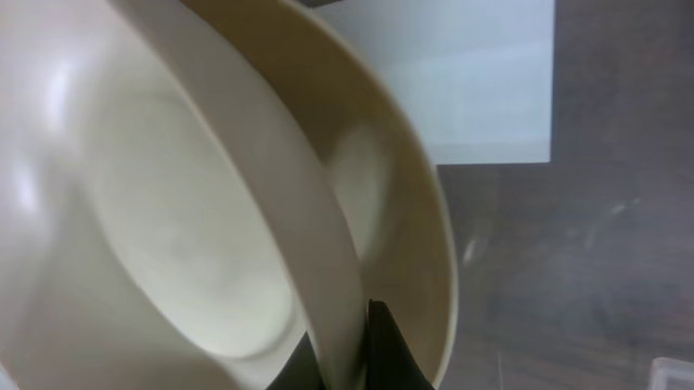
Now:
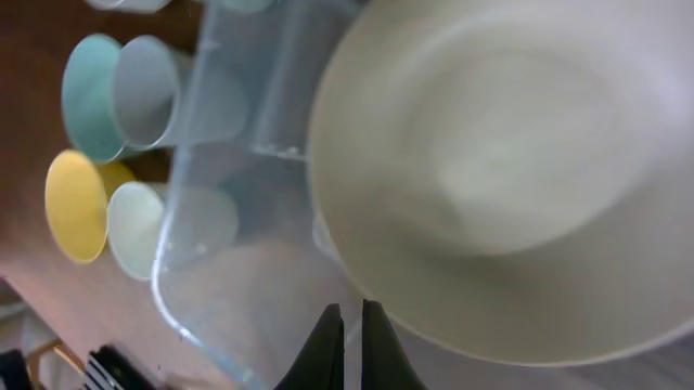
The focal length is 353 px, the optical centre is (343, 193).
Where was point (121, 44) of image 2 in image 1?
out of view
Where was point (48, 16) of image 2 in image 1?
out of view
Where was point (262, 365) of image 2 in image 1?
out of view
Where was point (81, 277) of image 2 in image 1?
out of view
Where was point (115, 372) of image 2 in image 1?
out of view
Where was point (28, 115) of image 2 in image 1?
out of view
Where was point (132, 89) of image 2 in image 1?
out of view
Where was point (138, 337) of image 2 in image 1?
out of view
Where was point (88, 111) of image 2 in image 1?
out of view
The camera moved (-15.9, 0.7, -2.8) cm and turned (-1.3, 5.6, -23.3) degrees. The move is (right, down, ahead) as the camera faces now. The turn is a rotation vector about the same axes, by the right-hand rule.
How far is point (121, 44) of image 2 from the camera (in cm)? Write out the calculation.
Match in image 1: out of view, so can't triangulate
Estimated depth: about 38.6 cm
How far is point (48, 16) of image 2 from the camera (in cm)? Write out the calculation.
Match in image 1: out of view, so can't triangulate
Estimated depth: about 44.7 cm
